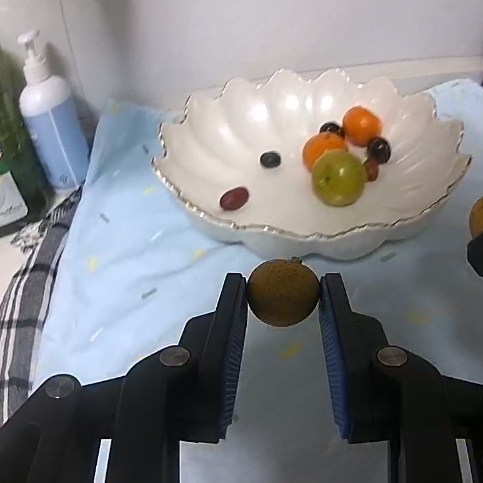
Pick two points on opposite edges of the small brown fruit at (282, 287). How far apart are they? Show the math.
Actual span ≈ 2.1 cm
Edges: (280, 259), (286, 327)
Apparent span = √((286 − 280)² + (327 − 259)²) = 68 px
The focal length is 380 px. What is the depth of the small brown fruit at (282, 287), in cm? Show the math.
Depth = focal length × actual span ÷ apparent span = 380 × 2.1 ÷ 68 = 11.7 cm
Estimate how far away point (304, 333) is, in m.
0.252
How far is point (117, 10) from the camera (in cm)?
36.0
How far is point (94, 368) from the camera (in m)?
0.224
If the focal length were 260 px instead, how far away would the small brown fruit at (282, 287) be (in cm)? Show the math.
Depth = focal length × actual span ÷ apparent span = 260 × 2.1 ÷ 68 = 8.0 cm
